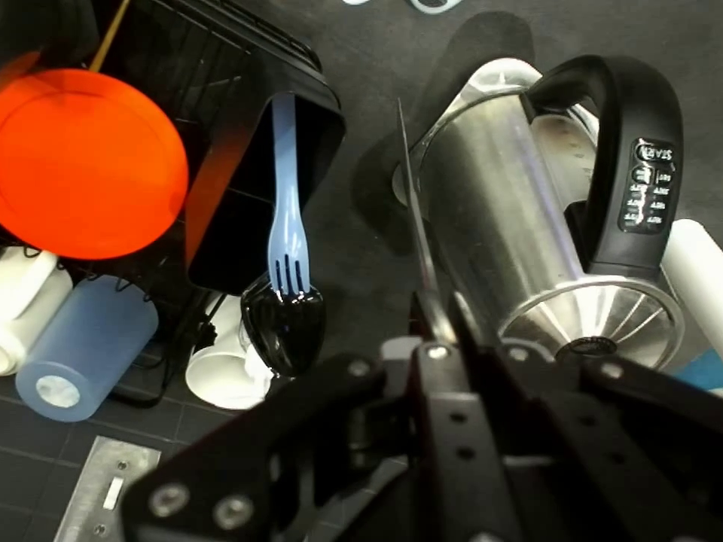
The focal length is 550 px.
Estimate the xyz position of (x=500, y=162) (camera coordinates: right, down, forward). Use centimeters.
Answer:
(10.0, -7.8, 40.0)

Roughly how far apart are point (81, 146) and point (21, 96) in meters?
0.051

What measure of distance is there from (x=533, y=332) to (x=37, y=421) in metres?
0.451

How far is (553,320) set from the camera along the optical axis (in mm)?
324

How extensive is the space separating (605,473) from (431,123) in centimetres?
44.5

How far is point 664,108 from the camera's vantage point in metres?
0.302

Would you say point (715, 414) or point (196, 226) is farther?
point (196, 226)

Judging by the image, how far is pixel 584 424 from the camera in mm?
96

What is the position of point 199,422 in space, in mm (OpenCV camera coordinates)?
(-173, 161, 583)

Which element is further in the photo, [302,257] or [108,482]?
[108,482]

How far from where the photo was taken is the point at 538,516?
0.273ft

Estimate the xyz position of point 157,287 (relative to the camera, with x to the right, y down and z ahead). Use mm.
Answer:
(-202, 17, 542)

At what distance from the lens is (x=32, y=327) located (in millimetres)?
469

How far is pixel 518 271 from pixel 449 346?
0.221 meters

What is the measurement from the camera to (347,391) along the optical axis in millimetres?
110

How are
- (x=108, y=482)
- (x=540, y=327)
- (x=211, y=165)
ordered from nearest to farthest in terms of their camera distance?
(x=540, y=327)
(x=211, y=165)
(x=108, y=482)

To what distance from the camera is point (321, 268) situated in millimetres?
600

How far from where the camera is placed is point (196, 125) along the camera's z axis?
46.6 centimetres

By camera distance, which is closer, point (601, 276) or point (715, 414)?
point (715, 414)

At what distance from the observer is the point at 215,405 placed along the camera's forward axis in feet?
1.916

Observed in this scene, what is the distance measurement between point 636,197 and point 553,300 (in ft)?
0.229

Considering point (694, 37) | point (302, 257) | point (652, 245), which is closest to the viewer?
point (652, 245)

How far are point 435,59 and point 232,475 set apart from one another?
0.435m
